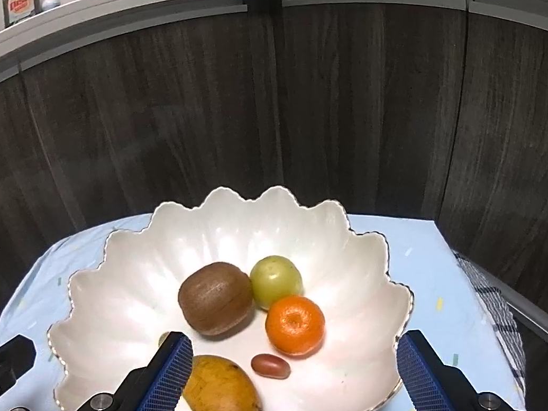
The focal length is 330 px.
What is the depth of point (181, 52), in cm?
44.8
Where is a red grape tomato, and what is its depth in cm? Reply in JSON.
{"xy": [271, 365], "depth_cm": 23.7}
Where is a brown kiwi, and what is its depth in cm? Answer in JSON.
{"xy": [216, 298], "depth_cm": 25.0}
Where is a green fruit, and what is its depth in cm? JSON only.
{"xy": [276, 282], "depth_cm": 27.2}
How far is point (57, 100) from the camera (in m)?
0.363
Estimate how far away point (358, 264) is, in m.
0.279
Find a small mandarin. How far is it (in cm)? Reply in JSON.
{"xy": [295, 325], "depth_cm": 24.2}
